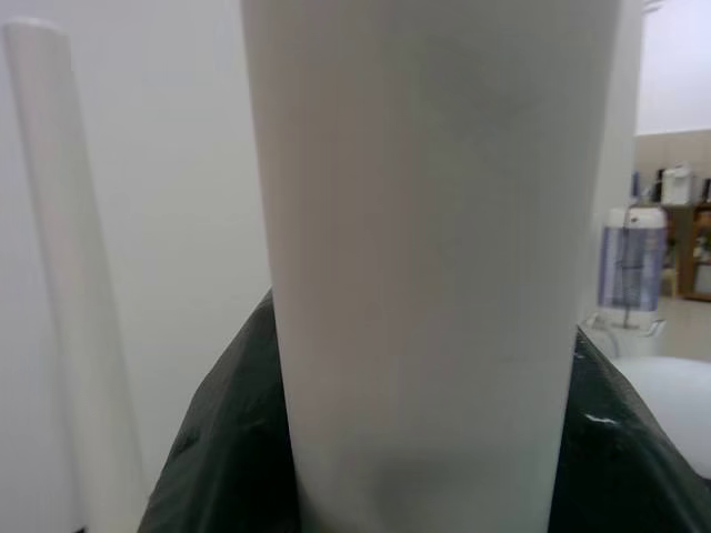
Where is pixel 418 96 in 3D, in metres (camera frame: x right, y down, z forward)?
(0.006, -0.019, 0.051)

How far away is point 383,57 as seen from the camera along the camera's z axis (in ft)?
0.164

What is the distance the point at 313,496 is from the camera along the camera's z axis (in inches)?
2.34

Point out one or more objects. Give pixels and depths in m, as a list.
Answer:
- leg (422, 254): 0.057 m

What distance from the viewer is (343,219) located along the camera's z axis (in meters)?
0.057

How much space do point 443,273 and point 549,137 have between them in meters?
0.021

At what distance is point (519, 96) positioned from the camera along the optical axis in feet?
0.168

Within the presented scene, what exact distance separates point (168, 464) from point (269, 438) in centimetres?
1.3

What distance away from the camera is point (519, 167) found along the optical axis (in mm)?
54

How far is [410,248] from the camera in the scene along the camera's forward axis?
0.185 ft

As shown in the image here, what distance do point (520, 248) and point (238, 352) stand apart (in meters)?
0.042

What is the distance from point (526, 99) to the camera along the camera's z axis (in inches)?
2.03

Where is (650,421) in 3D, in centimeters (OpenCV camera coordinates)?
(3.9, 2.1, 6.1)

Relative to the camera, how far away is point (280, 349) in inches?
2.38
